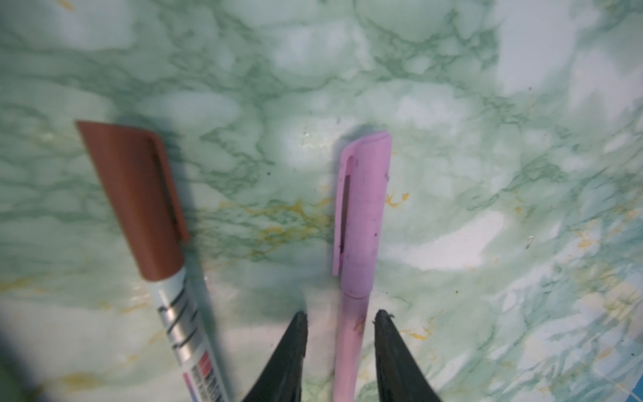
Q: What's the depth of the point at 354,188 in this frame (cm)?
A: 7.4 cm.
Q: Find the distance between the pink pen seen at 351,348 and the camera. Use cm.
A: 7.2 cm.
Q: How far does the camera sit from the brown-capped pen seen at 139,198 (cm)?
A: 5.7 cm.
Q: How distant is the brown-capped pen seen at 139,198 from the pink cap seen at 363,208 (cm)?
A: 6.2 cm.
